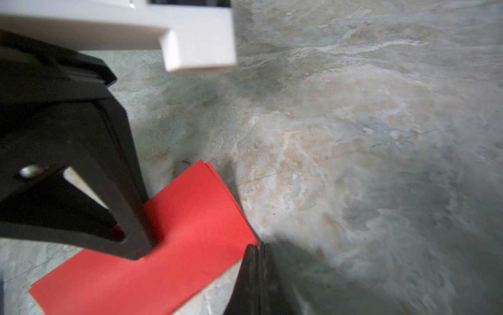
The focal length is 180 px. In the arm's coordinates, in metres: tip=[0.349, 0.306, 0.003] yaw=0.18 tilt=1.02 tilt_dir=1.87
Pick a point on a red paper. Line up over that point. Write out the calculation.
Red paper: at (100, 283)
Spot straight below the gripper: (258, 256)
Error right in the image ≈ -0.092 m
Error up in the image ≈ -0.013 m
Image right, in the arm's axes = (cos(yaw), sin(yaw)) = (cos(0.18), sin(0.18)) = (0.984, 0.179)
Image up, in the arm's axes = (-sin(yaw), cos(yaw)) = (-0.179, 0.984)
Move = error right * image right + error up * image up = -0.092 * (0.984, 0.179) + (-0.013) * (-0.179, 0.984) = (-0.088, -0.029) m
Goal = tip + move = (0.349, 0.306) + (-0.088, -0.029) = (0.261, 0.277) m
Length of the move = sqrt((-0.088)^2 + (-0.029)^2) = 0.093 m
Lined up to begin with (within 0.02 m)? 0.093 >= 0.02, so no
